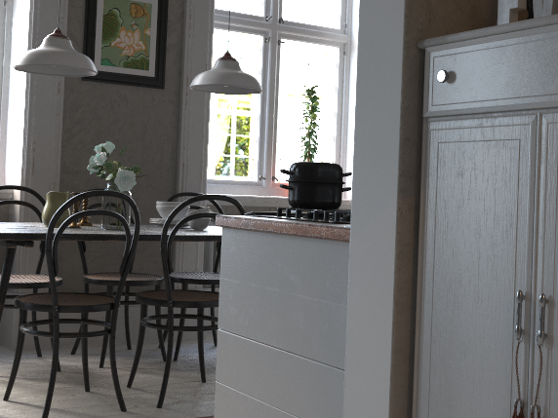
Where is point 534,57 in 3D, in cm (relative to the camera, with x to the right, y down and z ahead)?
(49, -29, 165)

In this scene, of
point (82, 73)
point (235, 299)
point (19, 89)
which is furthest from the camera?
point (19, 89)

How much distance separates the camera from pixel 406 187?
1.94 meters

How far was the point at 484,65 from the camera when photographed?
1.77 metres

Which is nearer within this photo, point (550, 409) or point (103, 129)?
point (550, 409)

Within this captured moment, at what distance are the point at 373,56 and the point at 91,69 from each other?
220 cm

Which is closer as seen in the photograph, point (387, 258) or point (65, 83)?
point (387, 258)

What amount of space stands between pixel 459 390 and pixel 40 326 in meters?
3.51

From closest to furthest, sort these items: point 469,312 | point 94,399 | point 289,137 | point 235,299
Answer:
point 469,312
point 235,299
point 94,399
point 289,137

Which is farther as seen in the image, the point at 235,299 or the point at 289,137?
the point at 289,137

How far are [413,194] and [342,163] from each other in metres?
4.53

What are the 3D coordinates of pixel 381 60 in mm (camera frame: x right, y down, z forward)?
(238, -344, 1989)

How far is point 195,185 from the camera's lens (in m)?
5.38

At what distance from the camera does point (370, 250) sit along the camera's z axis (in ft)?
6.60

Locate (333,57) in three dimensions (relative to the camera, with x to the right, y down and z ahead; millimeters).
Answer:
(677, -1894, 10743)

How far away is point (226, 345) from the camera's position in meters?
2.69

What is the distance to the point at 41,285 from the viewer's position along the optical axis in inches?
167

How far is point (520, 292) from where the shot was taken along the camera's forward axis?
1666mm

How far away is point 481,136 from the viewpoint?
1.78m

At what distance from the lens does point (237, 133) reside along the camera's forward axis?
10.1 meters

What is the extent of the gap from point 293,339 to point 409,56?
87 cm

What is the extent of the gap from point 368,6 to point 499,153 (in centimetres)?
53

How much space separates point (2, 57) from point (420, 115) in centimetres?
382
